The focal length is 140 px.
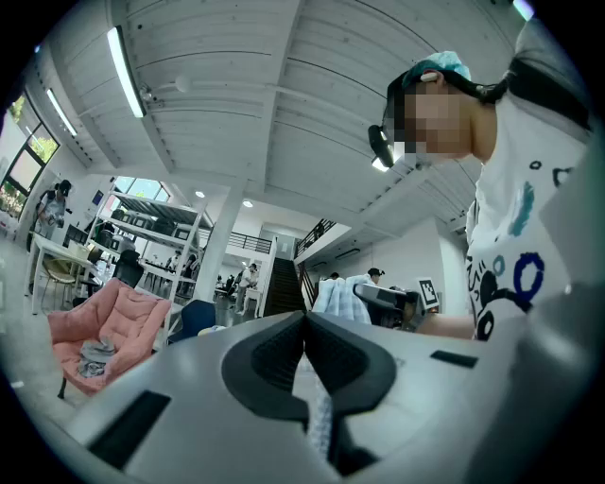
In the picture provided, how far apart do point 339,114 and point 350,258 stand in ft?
14.478

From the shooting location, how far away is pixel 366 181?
209.7 centimetres

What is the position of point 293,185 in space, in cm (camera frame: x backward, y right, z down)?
(-246.9, -16.1, -101.6)

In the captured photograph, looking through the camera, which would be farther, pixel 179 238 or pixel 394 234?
pixel 394 234

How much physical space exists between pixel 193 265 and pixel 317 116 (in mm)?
4705

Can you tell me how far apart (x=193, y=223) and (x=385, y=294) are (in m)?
2.627

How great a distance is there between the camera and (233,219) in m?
2.207

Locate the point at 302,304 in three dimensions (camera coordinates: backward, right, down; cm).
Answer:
(-463.9, -1.5, 215.5)

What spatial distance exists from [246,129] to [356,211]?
2461mm

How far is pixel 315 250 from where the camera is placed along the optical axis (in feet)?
16.779

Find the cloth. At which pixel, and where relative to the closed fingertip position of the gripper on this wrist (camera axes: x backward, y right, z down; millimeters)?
(335, 294), offset (-149, 54, 47)

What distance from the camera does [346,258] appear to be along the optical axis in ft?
16.952

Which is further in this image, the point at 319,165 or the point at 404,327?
the point at 319,165

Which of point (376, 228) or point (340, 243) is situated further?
point (340, 243)

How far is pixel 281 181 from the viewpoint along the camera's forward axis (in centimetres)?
240.8

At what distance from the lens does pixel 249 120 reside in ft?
4.582

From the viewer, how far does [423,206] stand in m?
2.245

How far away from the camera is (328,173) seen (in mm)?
2096
